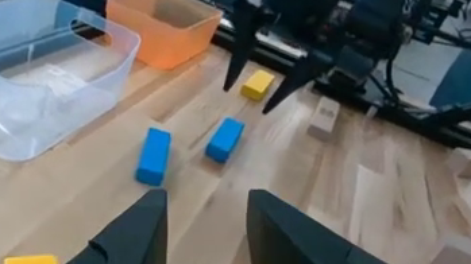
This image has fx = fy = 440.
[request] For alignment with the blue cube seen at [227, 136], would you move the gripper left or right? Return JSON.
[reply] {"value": "right"}
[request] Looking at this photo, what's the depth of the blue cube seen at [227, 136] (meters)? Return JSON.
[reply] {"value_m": 0.484}
